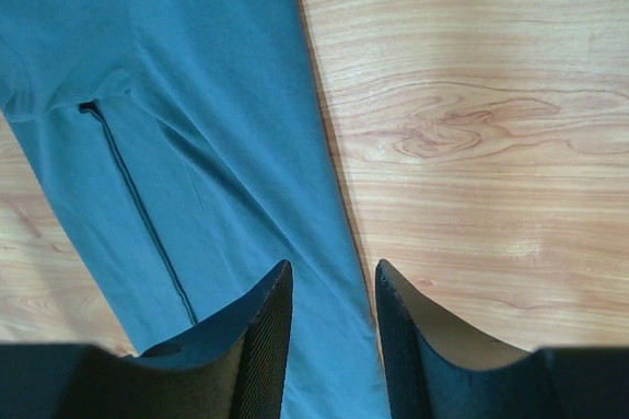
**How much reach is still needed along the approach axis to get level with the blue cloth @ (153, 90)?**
132 millimeters

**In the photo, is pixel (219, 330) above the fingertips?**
Nope

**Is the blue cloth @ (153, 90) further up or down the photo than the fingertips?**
Up

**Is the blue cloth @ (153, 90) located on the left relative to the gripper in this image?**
Yep

